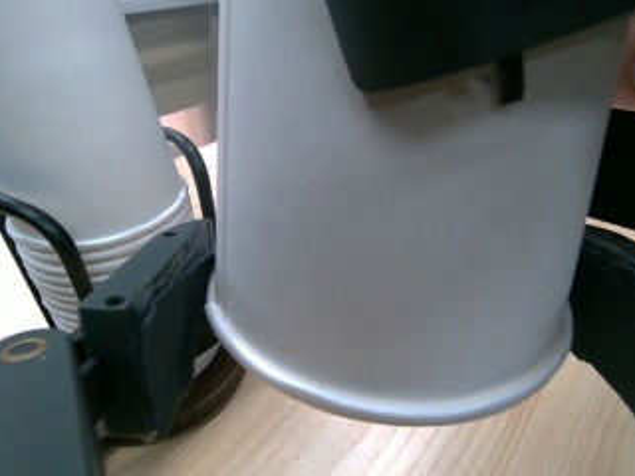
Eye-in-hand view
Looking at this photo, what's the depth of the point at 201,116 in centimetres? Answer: 197.6
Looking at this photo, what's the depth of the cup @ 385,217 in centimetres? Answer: 6.1
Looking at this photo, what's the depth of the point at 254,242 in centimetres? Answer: 7.1
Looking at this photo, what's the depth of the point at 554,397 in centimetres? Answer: 22.7
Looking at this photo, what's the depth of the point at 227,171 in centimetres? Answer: 7.3
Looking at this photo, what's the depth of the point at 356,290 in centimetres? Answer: 6.5
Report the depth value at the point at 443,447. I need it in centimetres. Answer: 20.8
